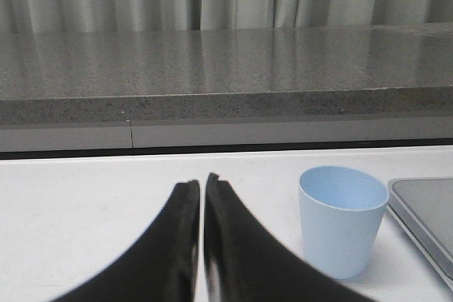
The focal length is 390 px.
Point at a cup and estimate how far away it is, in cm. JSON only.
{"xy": [341, 220], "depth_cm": 32.0}
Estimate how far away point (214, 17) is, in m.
1.159
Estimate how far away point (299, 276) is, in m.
0.066
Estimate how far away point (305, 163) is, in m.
0.558
